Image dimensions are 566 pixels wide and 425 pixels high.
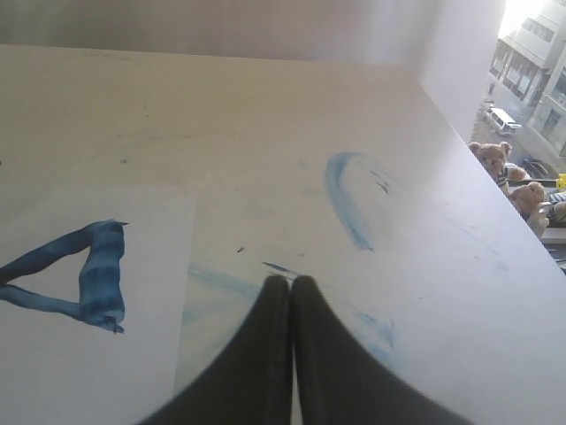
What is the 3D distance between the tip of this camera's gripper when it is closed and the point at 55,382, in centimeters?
19.4

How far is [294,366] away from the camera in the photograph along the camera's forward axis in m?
0.106

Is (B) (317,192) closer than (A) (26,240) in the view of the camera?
No

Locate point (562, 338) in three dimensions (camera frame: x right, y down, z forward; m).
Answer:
(0.196, 0.101, 0.307)

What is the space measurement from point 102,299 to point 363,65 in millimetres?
567

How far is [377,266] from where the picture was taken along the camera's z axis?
0.345 m

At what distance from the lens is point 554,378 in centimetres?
28.0

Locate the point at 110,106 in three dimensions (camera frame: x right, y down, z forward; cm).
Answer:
(-20.3, -10.2, 51.8)

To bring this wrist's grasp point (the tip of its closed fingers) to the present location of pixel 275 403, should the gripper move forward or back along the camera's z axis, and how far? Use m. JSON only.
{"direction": "back", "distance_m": 0.055}

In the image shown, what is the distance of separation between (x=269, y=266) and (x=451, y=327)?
5.34 inches

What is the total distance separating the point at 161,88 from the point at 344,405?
56.1 centimetres

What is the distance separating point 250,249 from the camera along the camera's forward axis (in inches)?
13.63

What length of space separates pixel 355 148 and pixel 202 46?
0.381 meters

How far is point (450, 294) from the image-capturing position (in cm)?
32.9

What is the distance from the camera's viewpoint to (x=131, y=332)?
10.88 inches

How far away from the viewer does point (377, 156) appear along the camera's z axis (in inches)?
19.08

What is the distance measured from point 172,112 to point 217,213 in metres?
0.199

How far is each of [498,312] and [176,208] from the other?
0.266m

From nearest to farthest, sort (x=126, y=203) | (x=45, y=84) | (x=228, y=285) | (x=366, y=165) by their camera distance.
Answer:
1. (x=228, y=285)
2. (x=126, y=203)
3. (x=366, y=165)
4. (x=45, y=84)

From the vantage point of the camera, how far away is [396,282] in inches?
13.14

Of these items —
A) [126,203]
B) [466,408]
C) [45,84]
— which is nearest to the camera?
[466,408]

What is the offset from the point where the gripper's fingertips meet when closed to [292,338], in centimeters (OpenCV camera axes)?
(0.1, 0.0, -1.9)

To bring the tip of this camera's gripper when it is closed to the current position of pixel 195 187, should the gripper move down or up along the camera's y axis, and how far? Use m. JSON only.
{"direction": "up", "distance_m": 0.039}

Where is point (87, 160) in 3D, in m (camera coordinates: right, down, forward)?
(-0.187, -0.031, 0.423)

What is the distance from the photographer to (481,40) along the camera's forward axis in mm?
752

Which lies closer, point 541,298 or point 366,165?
point 541,298

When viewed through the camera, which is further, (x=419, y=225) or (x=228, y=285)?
(x=419, y=225)
